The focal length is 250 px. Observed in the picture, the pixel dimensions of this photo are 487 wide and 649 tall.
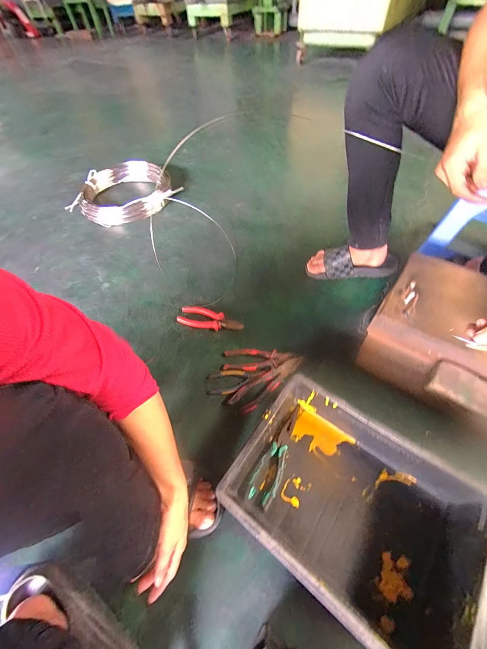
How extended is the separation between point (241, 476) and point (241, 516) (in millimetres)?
111

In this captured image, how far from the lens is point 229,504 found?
0.379m

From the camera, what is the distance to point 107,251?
0.891 m

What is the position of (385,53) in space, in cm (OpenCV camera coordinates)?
(24.5, -46.6, 43.1)

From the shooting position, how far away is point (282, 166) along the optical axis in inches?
57.12

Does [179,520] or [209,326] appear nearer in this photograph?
[179,520]

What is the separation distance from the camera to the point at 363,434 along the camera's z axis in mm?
461

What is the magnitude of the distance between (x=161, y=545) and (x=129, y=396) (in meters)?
0.222

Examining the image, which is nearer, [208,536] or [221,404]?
[208,536]

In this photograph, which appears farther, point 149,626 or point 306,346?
point 306,346

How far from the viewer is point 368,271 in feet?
2.483

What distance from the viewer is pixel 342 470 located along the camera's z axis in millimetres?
488

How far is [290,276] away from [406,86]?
48.5 cm

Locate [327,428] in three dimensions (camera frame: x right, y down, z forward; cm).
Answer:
(17.9, 22.0, 53.3)

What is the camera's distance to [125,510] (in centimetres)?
47.3

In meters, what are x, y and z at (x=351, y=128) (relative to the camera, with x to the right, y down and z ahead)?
(0.229, -0.417, 0.534)

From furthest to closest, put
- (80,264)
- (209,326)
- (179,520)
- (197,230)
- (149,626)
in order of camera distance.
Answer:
1. (197,230)
2. (80,264)
3. (209,326)
4. (149,626)
5. (179,520)

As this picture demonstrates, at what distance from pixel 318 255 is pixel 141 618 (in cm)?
88.4

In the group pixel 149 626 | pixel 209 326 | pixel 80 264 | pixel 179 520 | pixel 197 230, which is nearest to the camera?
pixel 179 520

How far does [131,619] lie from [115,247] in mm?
937

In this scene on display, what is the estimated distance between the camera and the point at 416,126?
511 millimetres

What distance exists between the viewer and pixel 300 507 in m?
0.461

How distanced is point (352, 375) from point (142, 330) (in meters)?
0.576
